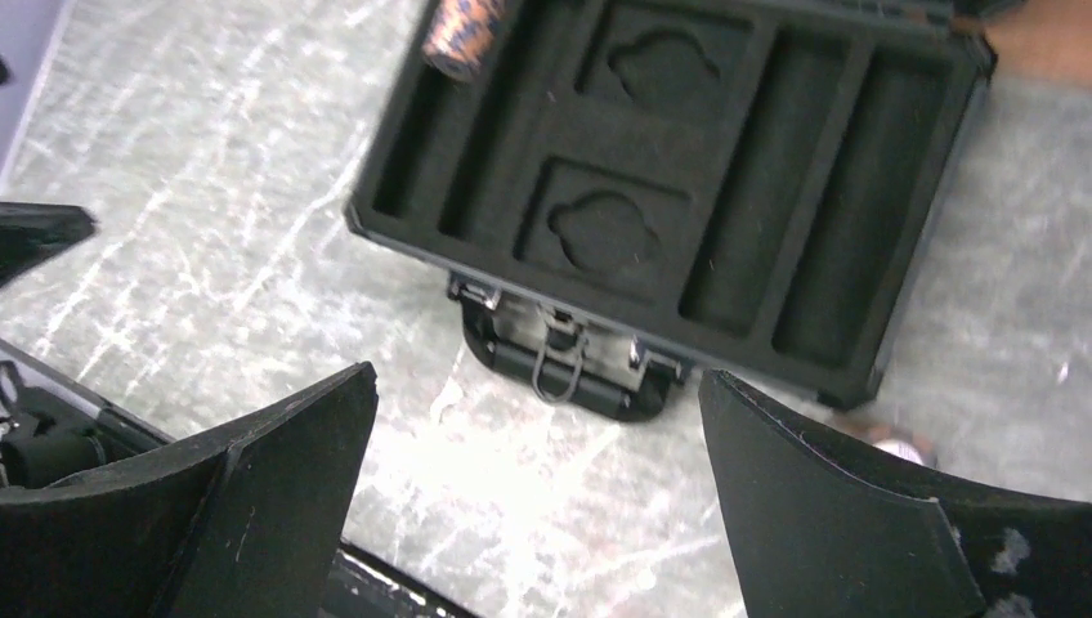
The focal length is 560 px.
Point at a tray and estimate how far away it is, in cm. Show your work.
Position in the image: (672, 177)
Edges: (483, 68), (928, 229)
Size in the image = sqrt((928 - 483)**2 + (229 - 68)**2) = 473 px
Actual size ~ 27.0 cm
Distance = focal length * actual size / size in the image = 560 * 27.0 / 473 = 32.0 cm
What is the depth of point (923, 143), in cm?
29.5
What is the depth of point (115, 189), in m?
0.495
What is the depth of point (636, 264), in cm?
33.2
